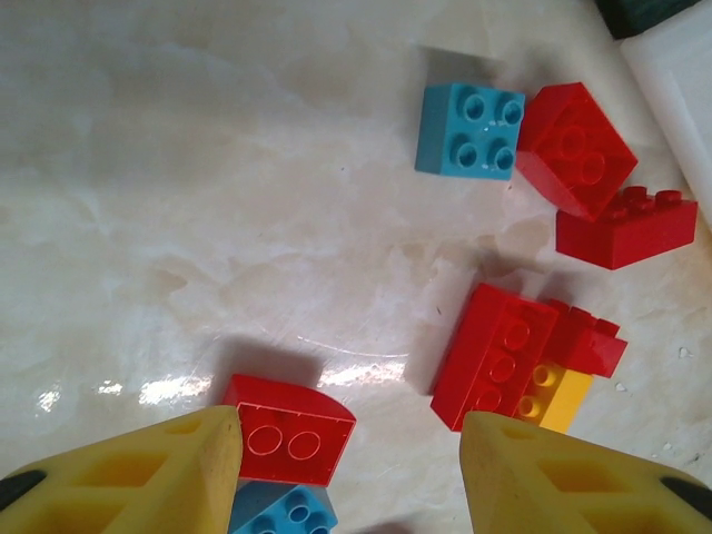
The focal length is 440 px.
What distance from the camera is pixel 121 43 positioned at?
0.426ft

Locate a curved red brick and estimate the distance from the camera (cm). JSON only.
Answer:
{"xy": [287, 427], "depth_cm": 16.4}

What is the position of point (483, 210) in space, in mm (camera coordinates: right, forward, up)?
(58, 190, 26)

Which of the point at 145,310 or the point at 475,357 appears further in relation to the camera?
the point at 475,357

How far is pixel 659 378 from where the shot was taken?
269 mm

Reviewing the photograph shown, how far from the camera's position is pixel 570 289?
0.221m

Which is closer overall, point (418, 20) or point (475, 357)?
point (418, 20)

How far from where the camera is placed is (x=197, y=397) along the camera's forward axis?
0.171m

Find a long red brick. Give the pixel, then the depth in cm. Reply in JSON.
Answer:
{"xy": [495, 354], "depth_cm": 18.8}

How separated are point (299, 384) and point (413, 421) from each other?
63 millimetres

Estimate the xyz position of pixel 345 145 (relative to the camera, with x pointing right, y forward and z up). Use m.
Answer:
(-0.001, 0.161, 0.046)

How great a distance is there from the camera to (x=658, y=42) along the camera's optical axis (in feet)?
0.498

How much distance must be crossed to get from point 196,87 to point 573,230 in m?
0.166

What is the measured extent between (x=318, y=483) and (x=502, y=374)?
9.0 cm

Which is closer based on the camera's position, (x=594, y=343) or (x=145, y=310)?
(x=145, y=310)

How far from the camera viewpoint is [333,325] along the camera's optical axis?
18.1 cm

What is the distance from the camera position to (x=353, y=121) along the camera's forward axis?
16.0 cm

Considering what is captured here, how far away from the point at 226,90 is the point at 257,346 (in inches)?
3.70

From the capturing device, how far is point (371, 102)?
16.0cm
